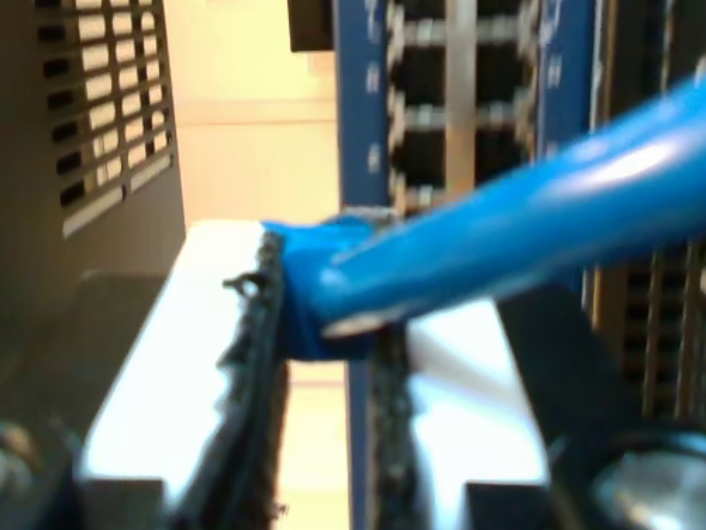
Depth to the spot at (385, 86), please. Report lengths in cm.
16.8

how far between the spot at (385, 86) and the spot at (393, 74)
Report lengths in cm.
0.3

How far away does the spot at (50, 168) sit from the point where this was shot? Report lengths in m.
0.411

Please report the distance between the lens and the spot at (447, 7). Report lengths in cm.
16.2

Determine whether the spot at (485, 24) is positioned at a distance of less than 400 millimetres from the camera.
yep

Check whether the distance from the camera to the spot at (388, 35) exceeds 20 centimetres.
nope

